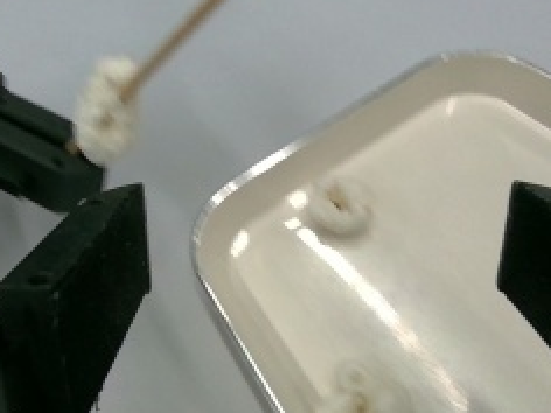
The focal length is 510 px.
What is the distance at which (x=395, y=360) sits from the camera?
0.157 m

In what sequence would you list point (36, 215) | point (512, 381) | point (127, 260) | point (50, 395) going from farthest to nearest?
1. point (36, 215)
2. point (512, 381)
3. point (127, 260)
4. point (50, 395)

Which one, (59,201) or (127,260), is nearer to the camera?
(127,260)

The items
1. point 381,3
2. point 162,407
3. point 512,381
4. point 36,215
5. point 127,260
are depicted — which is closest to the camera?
point 127,260

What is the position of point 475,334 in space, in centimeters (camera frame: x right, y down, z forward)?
(6.1, 3.9, 15.5)

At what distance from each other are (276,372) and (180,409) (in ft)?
0.110

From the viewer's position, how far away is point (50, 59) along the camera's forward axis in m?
0.320

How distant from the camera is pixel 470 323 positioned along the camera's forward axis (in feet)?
0.518

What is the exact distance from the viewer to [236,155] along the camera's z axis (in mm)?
229

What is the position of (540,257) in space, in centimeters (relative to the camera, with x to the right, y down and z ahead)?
(4.7, 0.9, 9.0)

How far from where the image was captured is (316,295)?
177 millimetres

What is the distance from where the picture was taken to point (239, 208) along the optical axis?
0.195 meters

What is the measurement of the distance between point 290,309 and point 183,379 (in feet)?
0.140

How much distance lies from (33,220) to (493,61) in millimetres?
213

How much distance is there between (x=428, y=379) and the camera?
0.151 m

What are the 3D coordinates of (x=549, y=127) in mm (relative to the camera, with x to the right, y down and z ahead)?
(105, -30, 191)

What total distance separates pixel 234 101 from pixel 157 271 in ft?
0.318

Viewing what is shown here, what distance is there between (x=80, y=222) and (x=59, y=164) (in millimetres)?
75

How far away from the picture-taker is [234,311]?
0.174m

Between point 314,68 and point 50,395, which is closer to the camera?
point 50,395

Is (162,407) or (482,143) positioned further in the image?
(482,143)

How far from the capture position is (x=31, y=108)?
0.156 metres

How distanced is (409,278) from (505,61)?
0.097 m
